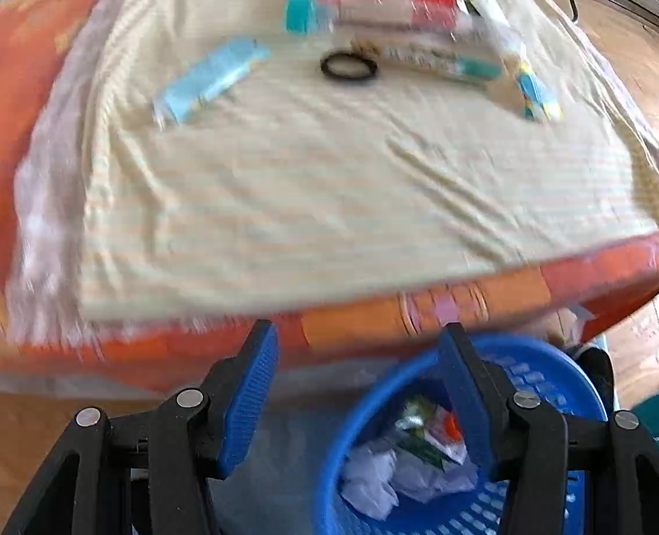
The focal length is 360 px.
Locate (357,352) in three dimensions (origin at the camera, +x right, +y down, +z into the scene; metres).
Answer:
(0.015, 0.048, 0.198)

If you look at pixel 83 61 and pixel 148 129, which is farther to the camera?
pixel 83 61

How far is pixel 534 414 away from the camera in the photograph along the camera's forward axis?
67mm

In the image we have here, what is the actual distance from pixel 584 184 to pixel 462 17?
0.174 metres

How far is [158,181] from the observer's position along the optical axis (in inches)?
7.75

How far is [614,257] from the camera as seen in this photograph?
0.222m

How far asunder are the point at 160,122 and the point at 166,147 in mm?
20

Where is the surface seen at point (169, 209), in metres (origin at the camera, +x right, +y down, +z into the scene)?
(-0.094, -0.032, 0.194)

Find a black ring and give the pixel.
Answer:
(347,66)

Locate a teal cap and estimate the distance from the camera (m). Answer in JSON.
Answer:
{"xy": [308, 15], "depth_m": 0.214}

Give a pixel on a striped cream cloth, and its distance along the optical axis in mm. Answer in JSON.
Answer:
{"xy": [330, 184], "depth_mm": 208}

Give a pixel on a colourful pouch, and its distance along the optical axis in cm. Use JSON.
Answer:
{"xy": [536, 94], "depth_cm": 23.6}

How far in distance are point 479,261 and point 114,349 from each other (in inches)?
8.63

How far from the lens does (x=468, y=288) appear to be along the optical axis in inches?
7.91

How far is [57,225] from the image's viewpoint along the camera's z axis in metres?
0.180

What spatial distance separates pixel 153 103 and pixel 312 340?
0.193 metres

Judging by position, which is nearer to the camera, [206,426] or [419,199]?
[206,426]

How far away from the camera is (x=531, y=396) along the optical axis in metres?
0.073

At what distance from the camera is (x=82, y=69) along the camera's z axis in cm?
22.7

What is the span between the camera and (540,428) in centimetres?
6.3

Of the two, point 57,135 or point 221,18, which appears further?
point 221,18

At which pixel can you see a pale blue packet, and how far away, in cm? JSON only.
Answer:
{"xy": [211, 80], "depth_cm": 21.4}
